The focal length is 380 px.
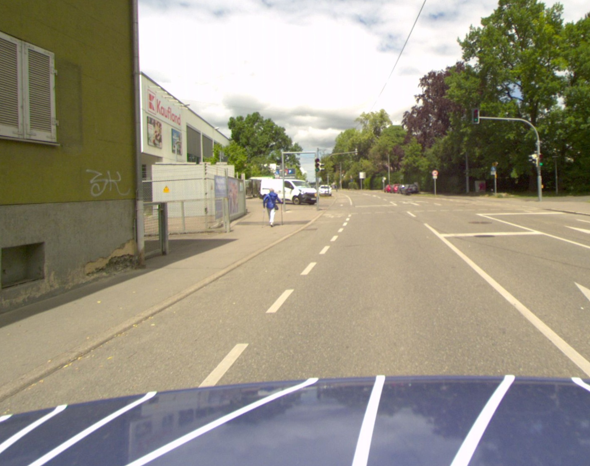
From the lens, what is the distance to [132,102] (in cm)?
780

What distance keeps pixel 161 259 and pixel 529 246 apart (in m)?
8.53

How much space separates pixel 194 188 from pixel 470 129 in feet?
82.4

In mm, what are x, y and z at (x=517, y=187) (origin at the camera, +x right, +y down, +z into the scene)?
(25317, -4929, 38512)

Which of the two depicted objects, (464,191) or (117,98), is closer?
(117,98)

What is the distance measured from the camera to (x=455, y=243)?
372 inches

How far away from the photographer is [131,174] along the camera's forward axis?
7.99 m

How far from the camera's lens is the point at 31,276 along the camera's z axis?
6.32m

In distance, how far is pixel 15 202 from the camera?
19.3ft

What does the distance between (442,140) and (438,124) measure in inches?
321

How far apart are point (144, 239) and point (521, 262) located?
7657 mm

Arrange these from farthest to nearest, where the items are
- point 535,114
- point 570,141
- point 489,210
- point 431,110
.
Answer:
point 431,110 > point 535,114 > point 570,141 > point 489,210

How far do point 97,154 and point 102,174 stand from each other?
0.34 m

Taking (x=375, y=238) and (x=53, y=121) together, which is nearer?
(x=53, y=121)

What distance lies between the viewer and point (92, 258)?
721cm

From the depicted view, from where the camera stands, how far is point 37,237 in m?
6.21

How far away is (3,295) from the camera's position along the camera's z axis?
20.3 ft

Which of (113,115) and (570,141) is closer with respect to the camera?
(113,115)

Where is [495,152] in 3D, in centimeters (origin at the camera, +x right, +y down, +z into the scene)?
(1901, -742, 3216)

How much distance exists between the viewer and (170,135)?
4286cm

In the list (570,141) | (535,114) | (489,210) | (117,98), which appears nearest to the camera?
(117,98)

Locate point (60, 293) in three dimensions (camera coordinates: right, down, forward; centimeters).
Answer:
(-322, 81, 664)

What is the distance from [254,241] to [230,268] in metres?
3.81
